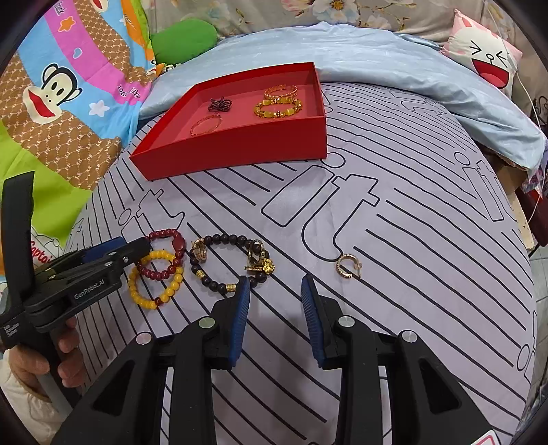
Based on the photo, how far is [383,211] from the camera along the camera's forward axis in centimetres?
16.4

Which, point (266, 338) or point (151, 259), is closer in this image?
point (266, 338)

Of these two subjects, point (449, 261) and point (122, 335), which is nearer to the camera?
point (449, 261)

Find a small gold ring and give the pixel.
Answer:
(348, 266)

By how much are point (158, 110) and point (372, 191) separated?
19.74 inches

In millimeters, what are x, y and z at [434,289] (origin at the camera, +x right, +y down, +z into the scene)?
(119, 44, 121)

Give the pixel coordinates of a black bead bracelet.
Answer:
[226, 262]

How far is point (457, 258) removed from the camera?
0.126m

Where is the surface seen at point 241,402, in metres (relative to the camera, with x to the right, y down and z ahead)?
(-0.023, 0.119, 0.109)

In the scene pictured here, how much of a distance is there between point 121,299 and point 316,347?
20.0cm

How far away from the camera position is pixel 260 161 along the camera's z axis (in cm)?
21.6

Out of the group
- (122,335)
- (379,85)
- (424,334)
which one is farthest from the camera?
(379,85)

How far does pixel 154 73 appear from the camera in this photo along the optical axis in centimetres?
50.4

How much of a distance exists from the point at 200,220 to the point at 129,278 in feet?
0.331

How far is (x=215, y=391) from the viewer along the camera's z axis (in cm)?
11.6

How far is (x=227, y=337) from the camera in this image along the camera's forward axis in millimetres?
73

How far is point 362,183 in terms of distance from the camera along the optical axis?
183 millimetres

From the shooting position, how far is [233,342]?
72mm

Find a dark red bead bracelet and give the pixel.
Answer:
(178, 243)

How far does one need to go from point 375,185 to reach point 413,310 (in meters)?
0.116

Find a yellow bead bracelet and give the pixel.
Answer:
(156,284)
